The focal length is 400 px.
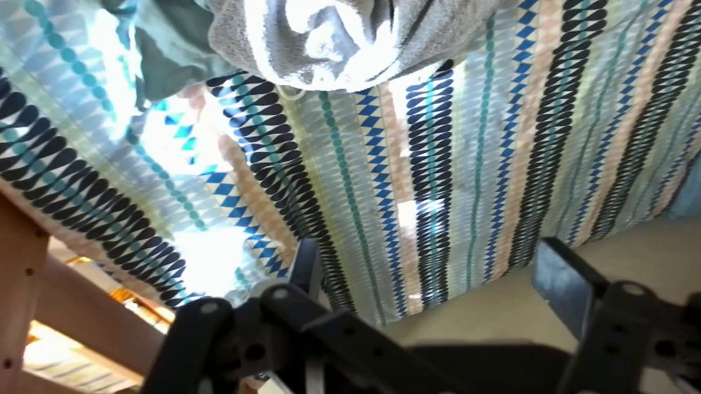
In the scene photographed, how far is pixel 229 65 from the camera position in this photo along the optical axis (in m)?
0.557

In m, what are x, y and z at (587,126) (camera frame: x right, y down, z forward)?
(0.559, -0.175, 0.958)

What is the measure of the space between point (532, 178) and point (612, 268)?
28.79 inches

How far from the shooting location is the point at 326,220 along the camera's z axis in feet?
2.878

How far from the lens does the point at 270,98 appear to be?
63.0 centimetres

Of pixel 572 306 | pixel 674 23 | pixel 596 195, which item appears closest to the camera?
pixel 572 306

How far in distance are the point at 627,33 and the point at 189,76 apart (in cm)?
81.4

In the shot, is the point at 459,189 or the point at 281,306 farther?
the point at 459,189

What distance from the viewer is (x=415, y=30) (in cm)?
52.9

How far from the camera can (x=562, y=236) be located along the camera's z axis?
1.339 m

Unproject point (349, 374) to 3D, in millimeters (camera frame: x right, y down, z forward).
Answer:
(-1, 36, 83)

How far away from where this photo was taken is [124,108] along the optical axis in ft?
1.791

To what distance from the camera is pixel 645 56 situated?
0.855 metres

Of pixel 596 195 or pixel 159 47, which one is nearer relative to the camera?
pixel 159 47

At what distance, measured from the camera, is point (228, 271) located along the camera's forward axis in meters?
0.805

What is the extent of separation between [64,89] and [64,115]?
0.035 m

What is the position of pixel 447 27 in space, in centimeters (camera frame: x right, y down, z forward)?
(12.7, -23.2, 54.0)

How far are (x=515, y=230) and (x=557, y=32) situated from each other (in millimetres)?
628

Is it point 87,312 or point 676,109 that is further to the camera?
point 676,109

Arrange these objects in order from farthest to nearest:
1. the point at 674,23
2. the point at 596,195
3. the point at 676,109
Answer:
the point at 596,195
the point at 676,109
the point at 674,23

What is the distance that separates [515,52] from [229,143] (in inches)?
20.84

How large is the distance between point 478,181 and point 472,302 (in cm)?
65.8

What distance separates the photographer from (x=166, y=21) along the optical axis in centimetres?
48.5
